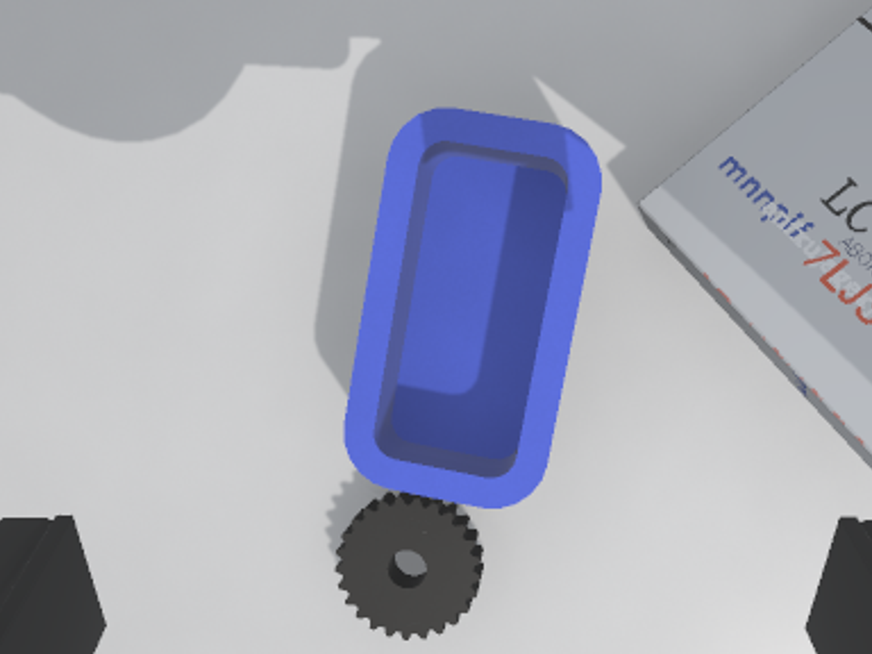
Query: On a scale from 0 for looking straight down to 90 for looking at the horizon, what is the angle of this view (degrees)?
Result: 8
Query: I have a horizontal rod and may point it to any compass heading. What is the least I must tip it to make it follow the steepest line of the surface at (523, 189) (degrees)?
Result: 0
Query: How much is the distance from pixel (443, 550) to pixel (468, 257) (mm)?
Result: 64
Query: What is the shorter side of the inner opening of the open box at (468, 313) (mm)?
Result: 29
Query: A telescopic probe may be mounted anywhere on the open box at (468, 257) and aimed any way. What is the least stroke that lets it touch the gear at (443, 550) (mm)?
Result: 5
